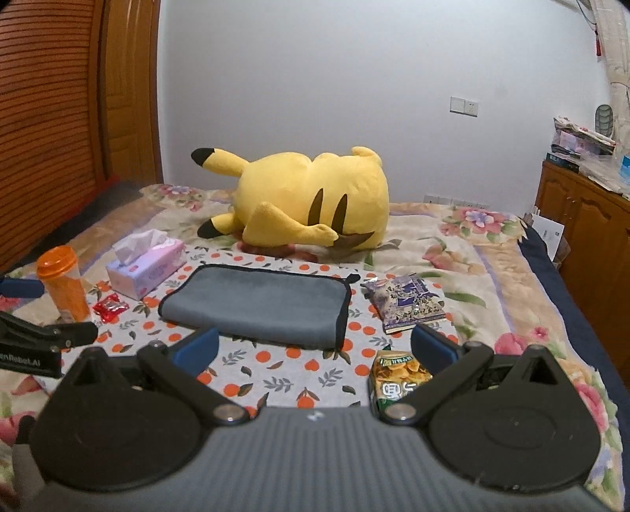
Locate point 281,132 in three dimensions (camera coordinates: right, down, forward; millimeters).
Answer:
(-208, -757, 1637)

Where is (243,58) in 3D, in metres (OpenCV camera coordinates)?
(-0.442, -1.218, 1.441)

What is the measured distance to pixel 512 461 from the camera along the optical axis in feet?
0.11

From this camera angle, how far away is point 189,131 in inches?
67.97

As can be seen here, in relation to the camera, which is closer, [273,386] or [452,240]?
[273,386]

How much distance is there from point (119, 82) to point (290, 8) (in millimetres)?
1121

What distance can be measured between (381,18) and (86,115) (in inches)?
60.23

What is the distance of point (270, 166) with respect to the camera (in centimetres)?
67.5

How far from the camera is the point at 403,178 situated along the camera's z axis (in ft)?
5.35

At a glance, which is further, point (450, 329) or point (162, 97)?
point (162, 97)

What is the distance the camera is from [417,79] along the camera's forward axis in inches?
52.71

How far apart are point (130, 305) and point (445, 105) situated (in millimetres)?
1702

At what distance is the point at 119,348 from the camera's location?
361 millimetres

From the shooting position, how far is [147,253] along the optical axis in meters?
0.51

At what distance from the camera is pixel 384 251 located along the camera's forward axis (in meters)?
0.72

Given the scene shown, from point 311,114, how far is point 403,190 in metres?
0.70

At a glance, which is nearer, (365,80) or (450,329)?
(450,329)

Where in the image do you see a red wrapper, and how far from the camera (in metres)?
(110,309), 0.424 metres
